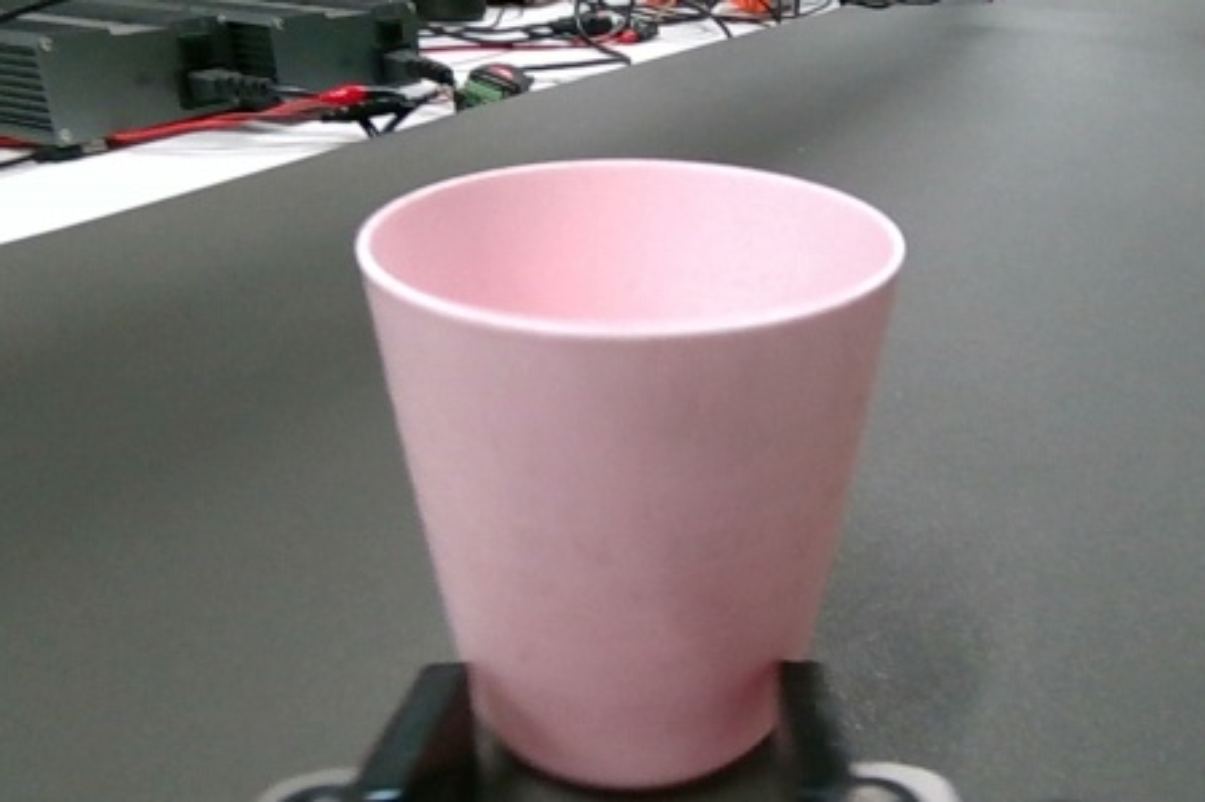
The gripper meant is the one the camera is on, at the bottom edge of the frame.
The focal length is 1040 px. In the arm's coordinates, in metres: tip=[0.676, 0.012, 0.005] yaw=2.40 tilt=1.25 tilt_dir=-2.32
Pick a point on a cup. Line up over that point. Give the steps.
Cup: at (634, 344)
Spot straight below the gripper: (627, 763)
Gap right in the image ≈ 0.003 m
Gap up in the image ≈ -0.021 m, after correcting for the viewing angle (in raw pixels, the point is above the landing spot)
Image right, in the arm's axes = (cos(yaw), sin(yaw)) = (cos(2.40), sin(2.40)) = (-0.737, 0.675)
Image up, in the arm's axes = (-sin(yaw), cos(yaw)) = (-0.675, -0.737)
Move = gap right × image right + gap up × image up = 0.003 × (-0.737, 0.675) + (-0.021) × (-0.675, -0.737) = (0.012, 0.018) m
Goal = tip + move = (0.676, 0.012) + (0.012, 0.018) = (0.688, 0.030) m
Distance to move = √(0.012² + 0.018²) = 0.022 m
Lined up before moving (within 0.02 m)? 0.022 ≥ 0.02, so no
